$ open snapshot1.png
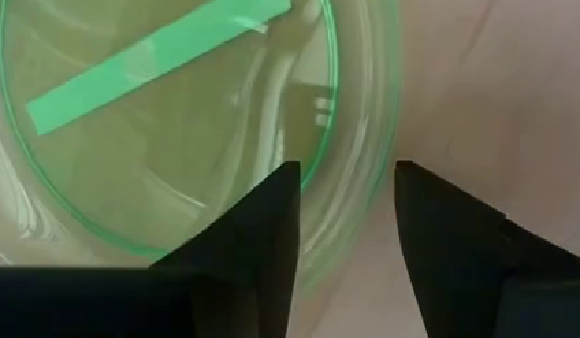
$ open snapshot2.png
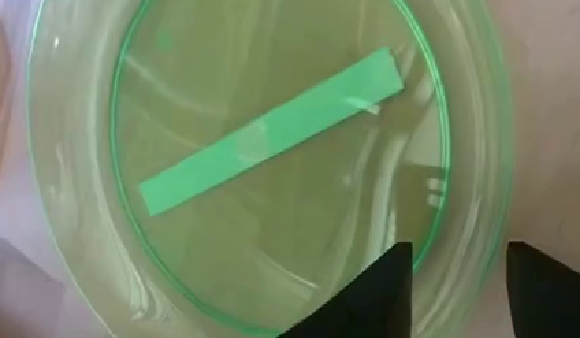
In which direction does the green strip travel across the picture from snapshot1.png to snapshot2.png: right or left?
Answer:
Right.
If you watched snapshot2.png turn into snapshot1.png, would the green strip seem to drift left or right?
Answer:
Left.
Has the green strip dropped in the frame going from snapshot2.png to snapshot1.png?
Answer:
No.
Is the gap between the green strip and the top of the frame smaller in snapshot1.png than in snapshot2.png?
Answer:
Yes.
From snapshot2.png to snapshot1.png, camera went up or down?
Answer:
Down.
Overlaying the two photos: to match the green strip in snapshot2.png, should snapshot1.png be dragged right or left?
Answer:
Right.
